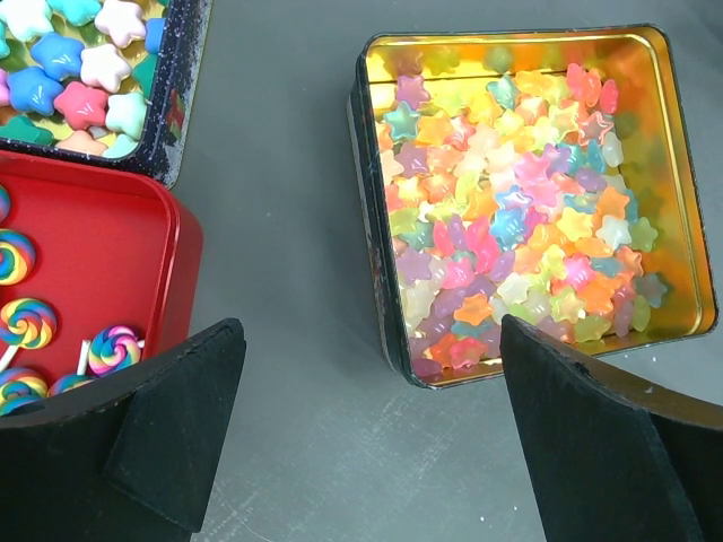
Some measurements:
what is distance of the surface at (262, 195) to the camera

Roughly 24.6 centimetres from the viewpoint.

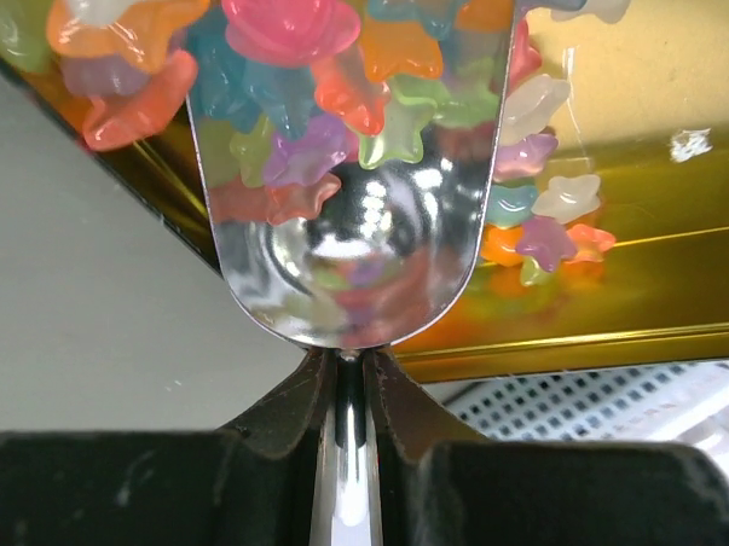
what is distance of the surface at (435, 274) to the camera

Roughly 11.6 centimetres from the viewpoint.

